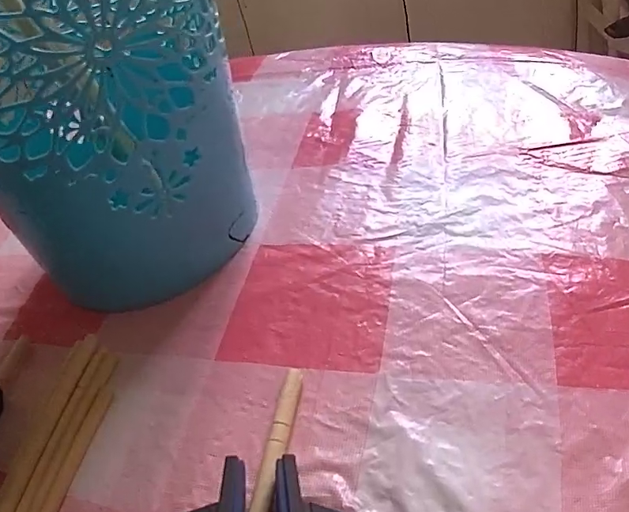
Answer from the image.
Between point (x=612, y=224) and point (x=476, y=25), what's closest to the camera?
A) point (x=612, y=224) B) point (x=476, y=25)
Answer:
A
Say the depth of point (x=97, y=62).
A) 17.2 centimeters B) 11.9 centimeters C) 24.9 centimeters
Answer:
B
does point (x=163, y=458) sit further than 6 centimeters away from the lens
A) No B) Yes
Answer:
B
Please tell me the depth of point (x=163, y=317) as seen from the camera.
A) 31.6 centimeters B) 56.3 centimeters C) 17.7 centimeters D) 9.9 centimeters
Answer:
C
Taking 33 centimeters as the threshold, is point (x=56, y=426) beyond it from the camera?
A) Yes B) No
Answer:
B
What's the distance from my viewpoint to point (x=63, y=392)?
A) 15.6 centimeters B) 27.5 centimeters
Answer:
A
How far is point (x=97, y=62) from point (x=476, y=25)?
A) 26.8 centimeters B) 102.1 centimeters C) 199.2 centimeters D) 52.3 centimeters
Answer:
B
